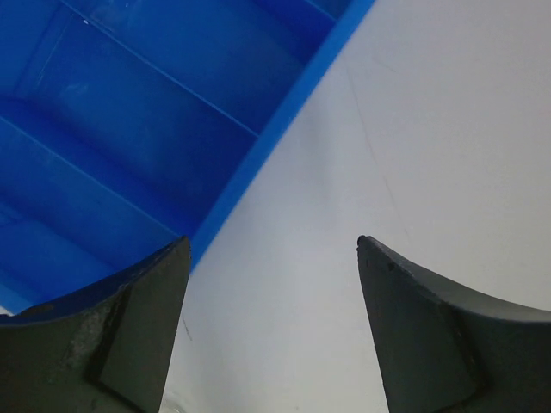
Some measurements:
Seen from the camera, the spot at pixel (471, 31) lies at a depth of 25.3 cm.
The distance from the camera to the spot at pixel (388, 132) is 26.4 cm.
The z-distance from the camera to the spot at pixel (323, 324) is 28.6 cm.
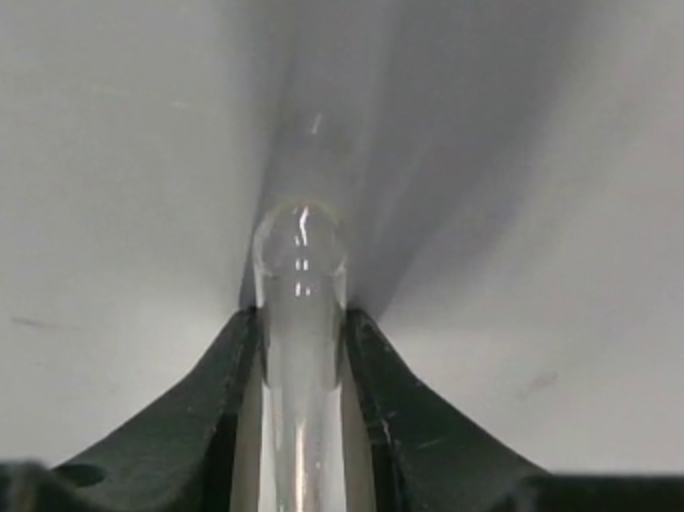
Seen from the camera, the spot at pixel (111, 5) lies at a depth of 9.2 cm.
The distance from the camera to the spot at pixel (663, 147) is 10.8 cm.
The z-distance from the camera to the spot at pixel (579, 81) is 9.9 cm.
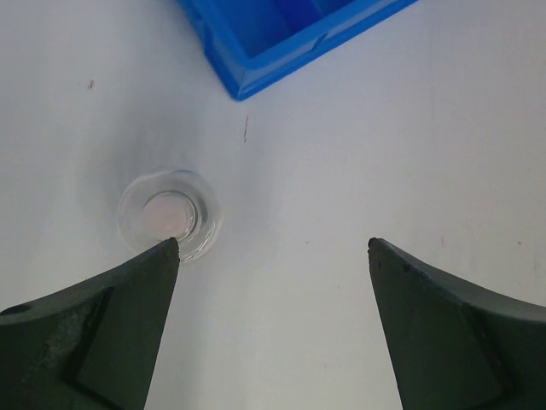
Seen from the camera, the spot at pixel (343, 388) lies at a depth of 33.2 cm.
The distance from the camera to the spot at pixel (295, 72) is 32.4 cm.
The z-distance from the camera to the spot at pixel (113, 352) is 9.1 cm.
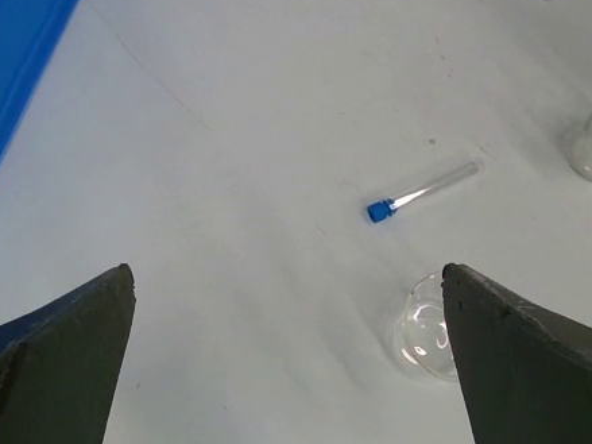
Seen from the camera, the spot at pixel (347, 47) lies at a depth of 40.3 cm.
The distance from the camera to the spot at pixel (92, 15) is 41.6 cm.
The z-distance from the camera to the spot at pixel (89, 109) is 38.9 cm.
